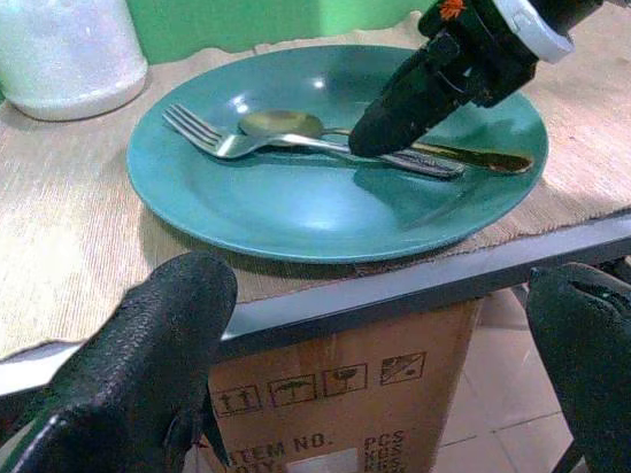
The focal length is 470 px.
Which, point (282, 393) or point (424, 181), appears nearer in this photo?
point (424, 181)

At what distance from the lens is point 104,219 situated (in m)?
0.264

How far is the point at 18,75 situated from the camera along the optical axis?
34.0cm

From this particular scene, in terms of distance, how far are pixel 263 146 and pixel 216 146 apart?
2.9 centimetres

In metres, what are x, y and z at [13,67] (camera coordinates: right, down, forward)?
(-0.209, -0.118, 0.336)

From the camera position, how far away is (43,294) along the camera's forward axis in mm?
226

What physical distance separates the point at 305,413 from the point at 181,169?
1.164 feet

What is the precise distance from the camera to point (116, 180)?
292 millimetres

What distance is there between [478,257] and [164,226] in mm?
161

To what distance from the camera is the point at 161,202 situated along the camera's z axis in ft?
0.745

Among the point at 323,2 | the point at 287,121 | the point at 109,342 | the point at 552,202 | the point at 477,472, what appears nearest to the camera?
the point at 109,342

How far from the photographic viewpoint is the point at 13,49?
0.327 metres

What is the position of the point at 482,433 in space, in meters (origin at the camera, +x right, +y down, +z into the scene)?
(0.300, 0.355, 0.828)

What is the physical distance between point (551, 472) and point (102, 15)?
89.7 centimetres

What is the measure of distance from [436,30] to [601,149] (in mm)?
144

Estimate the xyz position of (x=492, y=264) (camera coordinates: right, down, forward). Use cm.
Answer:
(8.2, 1.3, 21.4)

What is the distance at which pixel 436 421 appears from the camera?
0.622 meters

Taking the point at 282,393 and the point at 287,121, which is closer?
the point at 287,121

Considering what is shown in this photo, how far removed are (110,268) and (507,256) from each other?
19.2cm

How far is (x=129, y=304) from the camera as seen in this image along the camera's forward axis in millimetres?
76

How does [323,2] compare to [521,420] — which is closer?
[323,2]

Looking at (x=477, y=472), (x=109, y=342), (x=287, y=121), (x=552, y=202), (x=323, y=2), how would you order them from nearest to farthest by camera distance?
(x=109, y=342)
(x=552, y=202)
(x=287, y=121)
(x=323, y=2)
(x=477, y=472)

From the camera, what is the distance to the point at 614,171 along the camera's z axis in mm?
263
